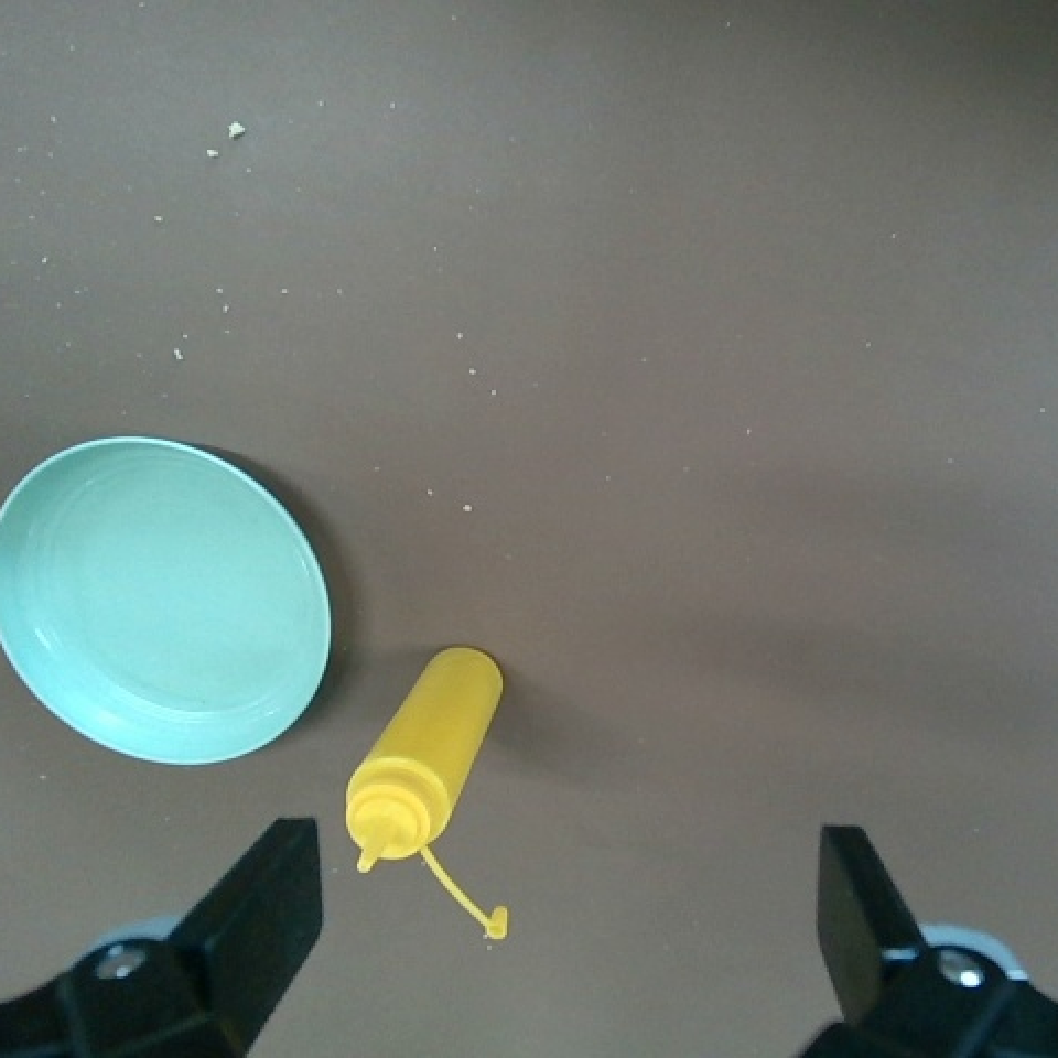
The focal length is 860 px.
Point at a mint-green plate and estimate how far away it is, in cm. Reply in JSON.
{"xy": [155, 589], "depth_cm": 50.3}
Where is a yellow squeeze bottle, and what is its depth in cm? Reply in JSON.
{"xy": [404, 787], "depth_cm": 37.4}
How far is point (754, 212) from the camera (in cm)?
43.8
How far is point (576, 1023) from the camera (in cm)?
58.3
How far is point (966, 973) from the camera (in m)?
0.102
